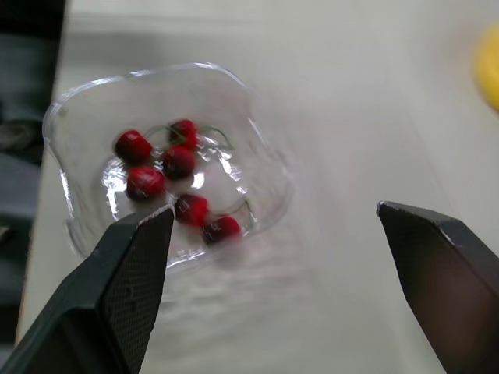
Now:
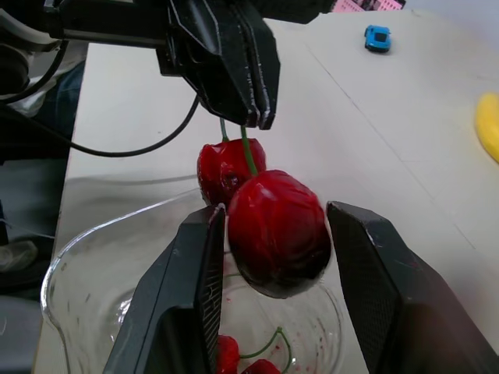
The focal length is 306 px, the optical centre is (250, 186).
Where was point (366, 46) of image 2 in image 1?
out of view
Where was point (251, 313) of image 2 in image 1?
[222, 182]
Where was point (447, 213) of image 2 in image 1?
[417, 127]
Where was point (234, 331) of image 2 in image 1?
[205, 193]
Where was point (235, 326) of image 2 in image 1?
[207, 189]
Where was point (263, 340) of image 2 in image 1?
[229, 202]
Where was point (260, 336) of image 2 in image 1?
[227, 200]
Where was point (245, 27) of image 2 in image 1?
moved
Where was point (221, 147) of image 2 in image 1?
moved
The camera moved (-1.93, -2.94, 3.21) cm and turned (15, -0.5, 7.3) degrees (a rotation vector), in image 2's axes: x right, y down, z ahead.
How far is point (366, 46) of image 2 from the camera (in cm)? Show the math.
Same point in image 1: out of view, so can't triangulate
Estimated depth ≈ 56.1 cm
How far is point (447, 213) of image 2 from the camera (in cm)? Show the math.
Same point in image 1: (417, 127)
Lens distortion: small
With the camera's turn undone = (417, 127) rotated by (-15, 0.5, -7.3) degrees = (413, 187)
Parallax in x = 413 − 447 = -34 px
Pixels from centre = 413 − 250 = 163 px
Depth = (focal length × move right − pixels from centre × move ahead) / parallax = (306 × (-1.93) − 163 × 3.21) / (-34) = (-590.58 − 523.23) / (-34) = -1113.81 / (-34) = 32.8 cm
